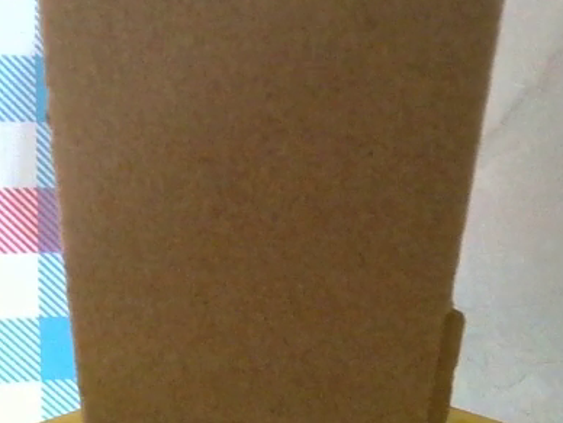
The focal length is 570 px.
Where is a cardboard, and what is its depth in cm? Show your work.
Location: (269, 38)
Edge pixels: (63, 216), (463, 216)
Size in pixels = 463 - 63 = 400 px
Actual size: about 4.3 cm
Depth = focal length * actual size / size in pixels = 570 * 4.3 / 400 = 6.1 cm
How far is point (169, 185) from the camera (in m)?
0.06
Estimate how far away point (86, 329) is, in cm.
6.8
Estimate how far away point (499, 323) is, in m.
0.36
